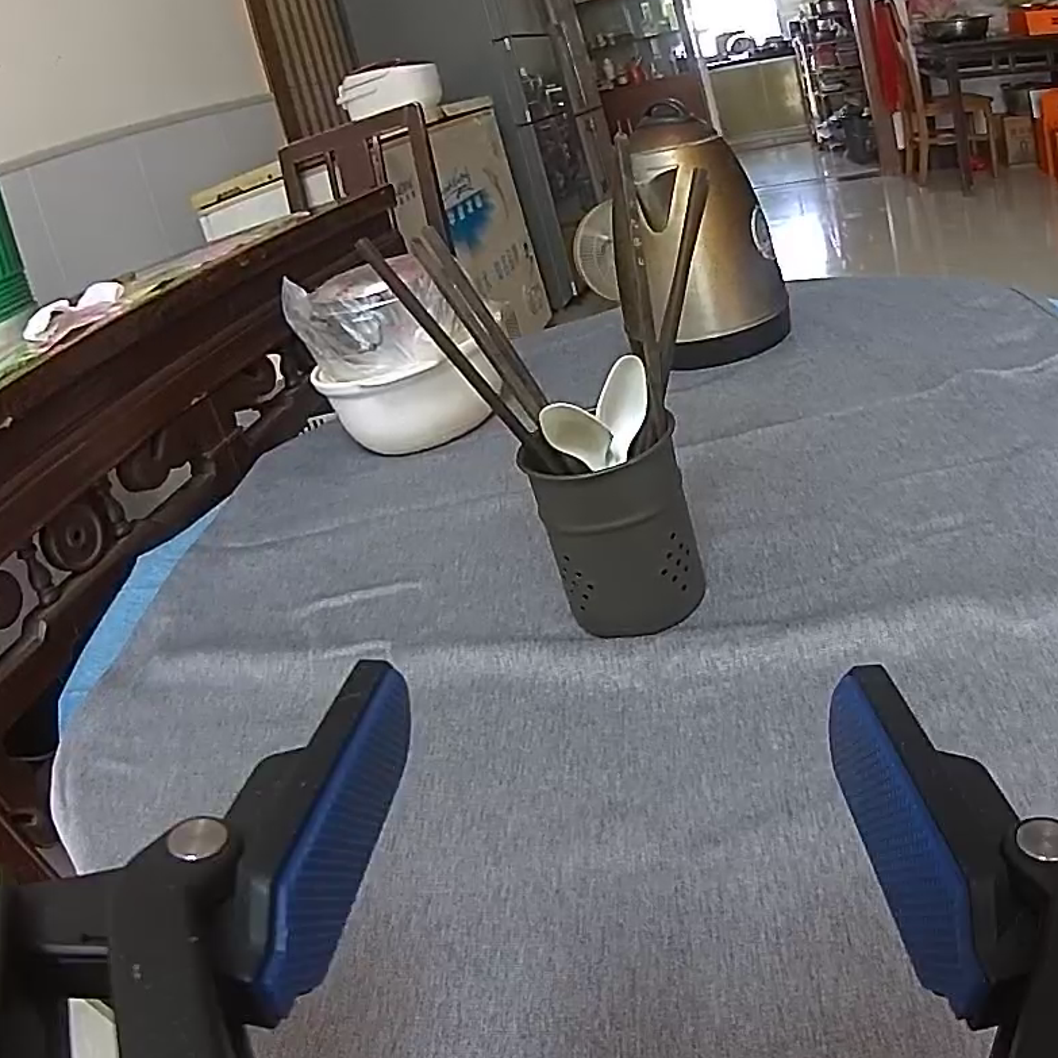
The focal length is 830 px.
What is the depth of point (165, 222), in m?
1.918
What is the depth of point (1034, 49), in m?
3.244
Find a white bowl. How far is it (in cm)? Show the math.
Location: (407, 412)
Opposite edges: (338, 417), (483, 398)
Apparent span = sqrt((483 - 338)**2 + (417 - 398)**2) = 146 px
True span ~ 12.9 cm
Distance from the camera = focal length * true span / apparent span = 830 * 12.9 / 146 = 73.3 cm
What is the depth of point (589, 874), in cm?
29.2
